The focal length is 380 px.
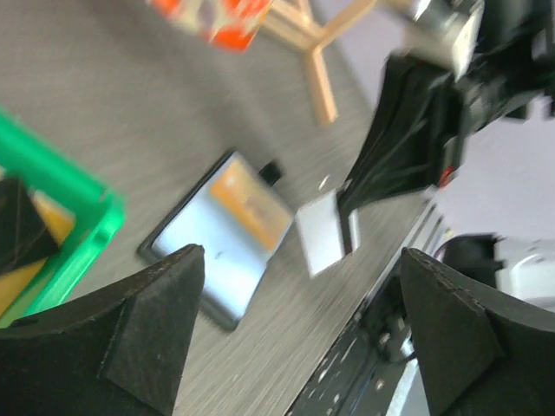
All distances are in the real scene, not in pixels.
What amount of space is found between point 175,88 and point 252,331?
0.805 feet

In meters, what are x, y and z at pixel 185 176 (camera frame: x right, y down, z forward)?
(-0.083, -0.029, 0.348)

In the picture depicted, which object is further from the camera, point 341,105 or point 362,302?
point 341,105

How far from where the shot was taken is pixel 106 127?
1.024 feet

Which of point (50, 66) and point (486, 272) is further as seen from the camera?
point (486, 272)

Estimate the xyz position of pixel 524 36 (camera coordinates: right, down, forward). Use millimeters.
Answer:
(198, -138, 284)

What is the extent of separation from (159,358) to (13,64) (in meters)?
0.273

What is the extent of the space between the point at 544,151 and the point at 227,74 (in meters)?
0.545

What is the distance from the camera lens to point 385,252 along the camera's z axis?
0.549m

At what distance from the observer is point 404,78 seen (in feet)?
0.881

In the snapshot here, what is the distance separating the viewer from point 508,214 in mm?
679

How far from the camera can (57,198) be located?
24.0cm

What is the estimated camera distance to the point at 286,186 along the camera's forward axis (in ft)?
1.457

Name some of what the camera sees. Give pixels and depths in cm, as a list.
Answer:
- green tray (35,152): 22.7 cm

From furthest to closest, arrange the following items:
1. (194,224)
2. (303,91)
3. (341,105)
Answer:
(341,105), (303,91), (194,224)

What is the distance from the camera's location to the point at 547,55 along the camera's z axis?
0.908 feet

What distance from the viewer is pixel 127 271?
11.12 inches
